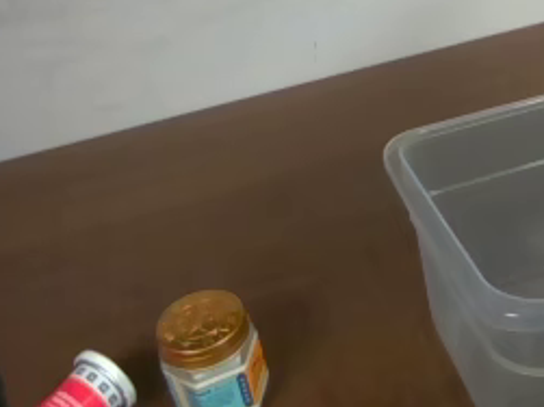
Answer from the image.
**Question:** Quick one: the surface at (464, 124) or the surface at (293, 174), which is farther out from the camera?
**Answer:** surface at (293, 174)

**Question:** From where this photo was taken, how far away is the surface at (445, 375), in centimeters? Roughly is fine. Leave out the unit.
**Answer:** 32

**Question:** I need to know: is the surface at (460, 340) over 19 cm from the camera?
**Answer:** yep

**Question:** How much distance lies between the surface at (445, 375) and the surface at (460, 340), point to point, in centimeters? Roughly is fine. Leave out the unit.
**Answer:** 5

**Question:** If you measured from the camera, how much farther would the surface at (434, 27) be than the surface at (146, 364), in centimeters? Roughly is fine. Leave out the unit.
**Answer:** 26

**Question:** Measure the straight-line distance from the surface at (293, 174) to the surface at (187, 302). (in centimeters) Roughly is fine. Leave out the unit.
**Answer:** 20

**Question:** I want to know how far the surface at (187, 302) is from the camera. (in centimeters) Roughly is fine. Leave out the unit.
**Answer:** 32

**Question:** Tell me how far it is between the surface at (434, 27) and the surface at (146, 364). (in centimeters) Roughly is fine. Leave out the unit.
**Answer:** 42

